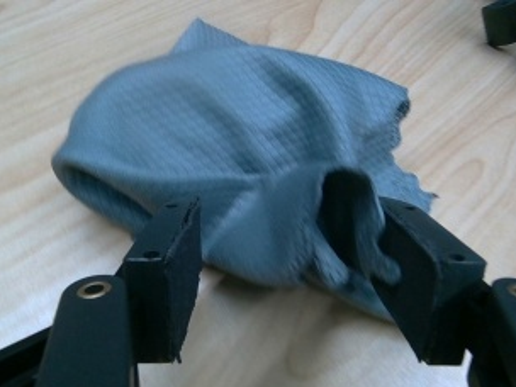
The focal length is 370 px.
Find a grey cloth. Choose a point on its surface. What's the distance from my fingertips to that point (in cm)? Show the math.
Where the fingertips would meet: at (281, 228), depth ~ 11.4 cm
Grey cloth: at (243, 124), depth ~ 10.2 cm
Ahead = object depth - fingertip depth = 10.2 - 11.4 = -1.2 cm
Right of the fingertips ~ -1.1 cm
Down from the fingertips ~ -2.9 cm
Distance = sqrt(ahead**2 + right**2 + down**2) = sqrt((-1.2)**2 + (-1.1)**2 + (-2.9)**2) = 3.3 cm
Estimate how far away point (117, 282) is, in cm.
6.8
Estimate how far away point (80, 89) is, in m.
0.163
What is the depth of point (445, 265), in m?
0.067
